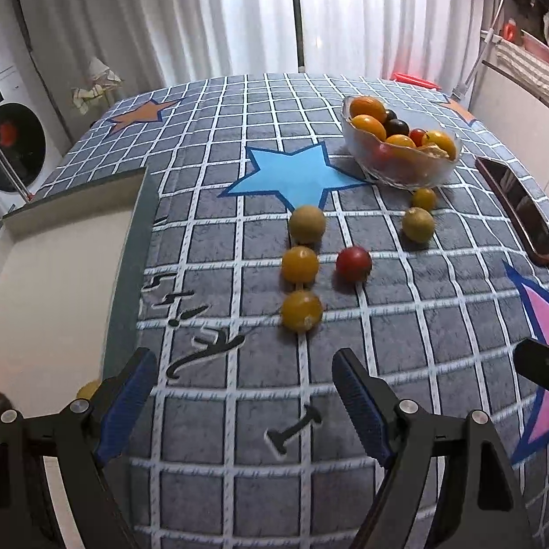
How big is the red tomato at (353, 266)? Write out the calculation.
Real size ≈ 2.1 cm
Edges: (352, 246), (355, 282)
Size in the image = sqrt((355 - 352)^2 + (282 - 246)^2) = 36 px
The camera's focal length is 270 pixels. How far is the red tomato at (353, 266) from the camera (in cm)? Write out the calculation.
Distance from the camera = focal length * real size / size in the image = 270 * 2.1 / 36 = 15.8 cm
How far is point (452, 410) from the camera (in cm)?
10.7
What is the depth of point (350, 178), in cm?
21.8
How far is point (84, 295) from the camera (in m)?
0.180
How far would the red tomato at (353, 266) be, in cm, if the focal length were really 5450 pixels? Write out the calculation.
Distance from the camera = focal length * real size / size in the image = 5450 * 2.1 / 36 = 317.9 cm
